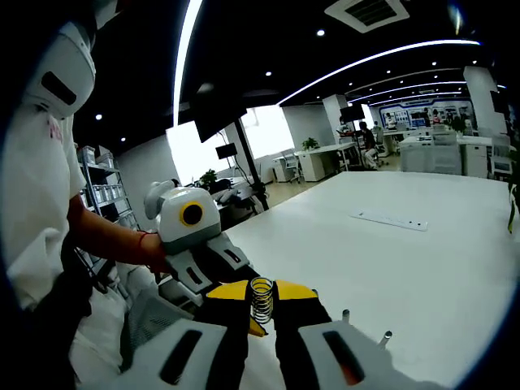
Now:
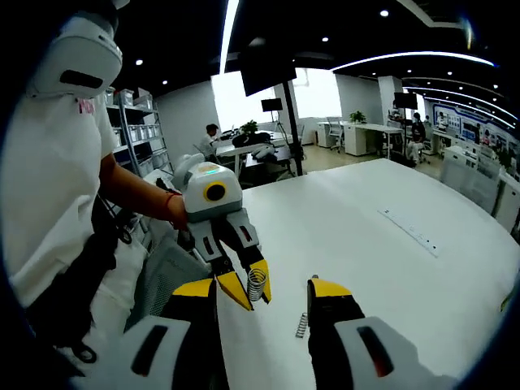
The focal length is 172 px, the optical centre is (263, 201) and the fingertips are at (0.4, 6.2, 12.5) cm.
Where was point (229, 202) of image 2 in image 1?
[208, 226]
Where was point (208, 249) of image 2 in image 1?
[195, 279]
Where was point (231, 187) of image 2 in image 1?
[207, 207]
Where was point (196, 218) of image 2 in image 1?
[174, 248]
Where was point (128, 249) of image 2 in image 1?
[105, 298]
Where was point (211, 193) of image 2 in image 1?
[188, 216]
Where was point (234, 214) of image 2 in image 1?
[215, 240]
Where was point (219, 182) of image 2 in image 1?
[195, 202]
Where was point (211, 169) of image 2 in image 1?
[184, 190]
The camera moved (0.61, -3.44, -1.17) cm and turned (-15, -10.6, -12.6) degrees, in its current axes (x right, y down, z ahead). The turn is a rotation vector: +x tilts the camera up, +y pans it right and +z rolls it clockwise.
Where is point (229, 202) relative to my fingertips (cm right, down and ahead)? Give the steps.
Match in image 1: (208, 226)
Lens distortion: small
With the camera's turn undone = (208, 226) rotated by (15, 10.6, 12.6) degrees = (242, 172)
Disparity in y = 172 − 202 = -30 px
Pixels from centre = 172 − 201 = -29 px
Depth = (focal length × move down − pixels from centre × move ahead) ÷ disparity = (172 × (-3.44) − (-29) × (-1.17)) ÷ (-30) = (-591.68 − 33.93) ÷ (-30) = -625.61 ÷ (-30) = 20.9 cm
Right of the camera = (x − centre x) × depth ÷ focal length = (229 − 263) × 20.9 ÷ 172 = -4.1 cm
Down from the camera = (y − centre y) × depth ÷ focal length = (202 − 201) × 20.9 ÷ 172 = 0.1 cm
Offset = (right, down, depth) − fingertips = (-4.1, 0.1, 20.9) − (0.4, 6.2, 12.5) = (-4.5, -6.1, 8.4) cm
Would closing now pinch that exact spot? no
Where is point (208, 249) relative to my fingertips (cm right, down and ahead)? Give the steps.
Match in image 1: (195, 279)
Lens distortion: too large to triangulate
Estimated depth ≈ 18.9 cm
Right of the camera ≈ -6.4 cm
Down from the camera ≈ 5.7 cm
Offset = (right, down, depth) − fingertips = (-6.4, 5.7, 18.9) − (0.4, 6.2, 12.5) = (-6.8, -0.5, 6.4) cm
Would closing now pinch that exact spot? no
